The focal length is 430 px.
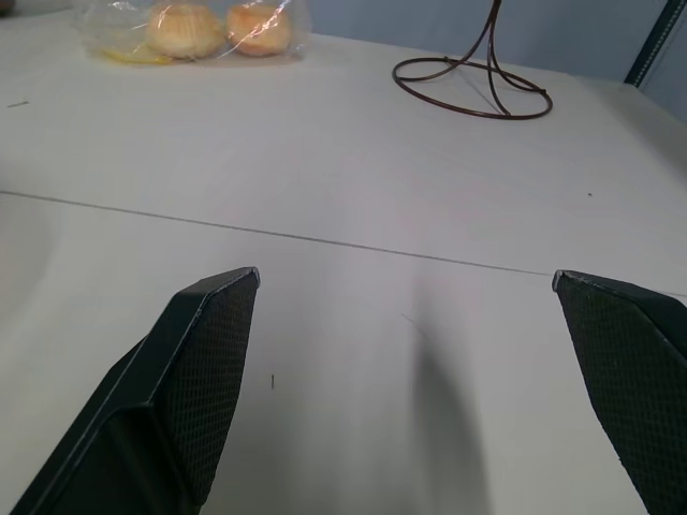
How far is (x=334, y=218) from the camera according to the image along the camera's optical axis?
0.239 m

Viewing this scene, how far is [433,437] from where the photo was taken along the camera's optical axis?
5.67 inches

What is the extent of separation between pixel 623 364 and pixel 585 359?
0.043 ft

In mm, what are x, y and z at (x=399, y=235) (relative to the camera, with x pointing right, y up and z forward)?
(34, 12, 234)

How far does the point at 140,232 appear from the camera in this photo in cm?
21.0

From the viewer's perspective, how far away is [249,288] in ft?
0.313

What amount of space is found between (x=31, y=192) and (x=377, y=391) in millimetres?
208

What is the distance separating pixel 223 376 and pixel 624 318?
7.3cm

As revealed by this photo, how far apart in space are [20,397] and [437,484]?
0.138 m

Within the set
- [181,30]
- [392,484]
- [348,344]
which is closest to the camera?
[392,484]

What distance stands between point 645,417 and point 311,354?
112mm

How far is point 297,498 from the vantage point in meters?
0.122

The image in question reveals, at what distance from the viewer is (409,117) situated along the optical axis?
382 mm

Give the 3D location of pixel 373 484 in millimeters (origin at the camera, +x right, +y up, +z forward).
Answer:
(11, -70, 130)

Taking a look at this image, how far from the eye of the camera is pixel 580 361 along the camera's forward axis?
0.091 meters

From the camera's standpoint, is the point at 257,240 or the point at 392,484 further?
the point at 257,240

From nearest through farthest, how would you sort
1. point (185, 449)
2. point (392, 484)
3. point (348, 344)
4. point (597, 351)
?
point (185, 449), point (597, 351), point (392, 484), point (348, 344)

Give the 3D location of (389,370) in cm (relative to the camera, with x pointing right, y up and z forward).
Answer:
(2.0, -4.4, 16.2)

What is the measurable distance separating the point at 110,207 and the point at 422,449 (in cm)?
19.3

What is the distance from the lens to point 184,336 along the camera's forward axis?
66mm

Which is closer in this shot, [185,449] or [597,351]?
[185,449]

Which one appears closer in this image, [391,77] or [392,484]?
[392,484]

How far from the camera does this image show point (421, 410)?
151 millimetres
